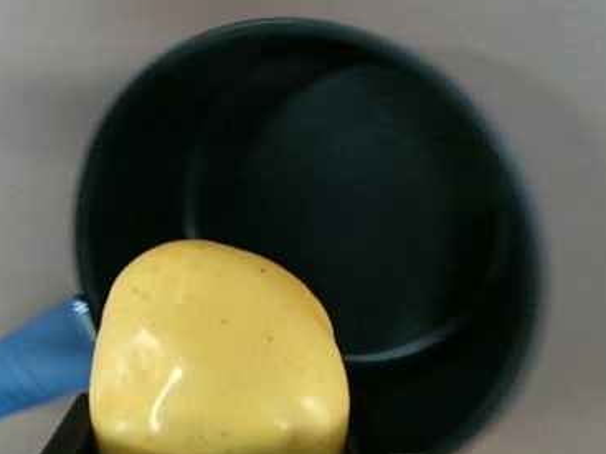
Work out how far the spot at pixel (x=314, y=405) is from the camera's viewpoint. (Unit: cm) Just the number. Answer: 13.2
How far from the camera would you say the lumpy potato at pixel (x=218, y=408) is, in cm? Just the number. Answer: 12.7
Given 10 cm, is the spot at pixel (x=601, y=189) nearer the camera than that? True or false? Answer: False.
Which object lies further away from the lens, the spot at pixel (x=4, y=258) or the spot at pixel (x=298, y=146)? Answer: spot at pixel (x=4, y=258)
